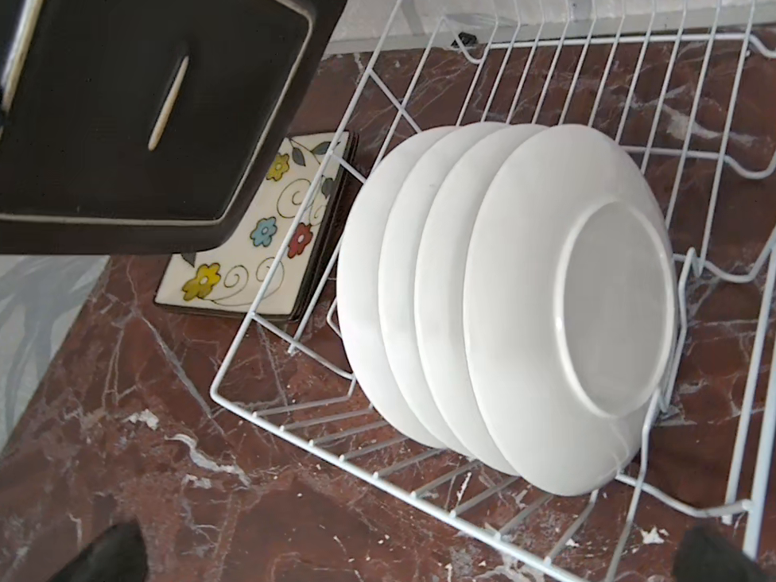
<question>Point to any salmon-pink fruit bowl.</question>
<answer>I'd need a view that shows the salmon-pink fruit bowl, and this one doesn't.</answer>
<question>how far to strafe and how far to raise or lower to aim at the square plate seen at (154, 33)
A rough figure will do.</question>
<answer>To face the square plate seen at (154, 33) head-on, the hand should translate 0.11 m to the left and 0.06 m up.</answer>
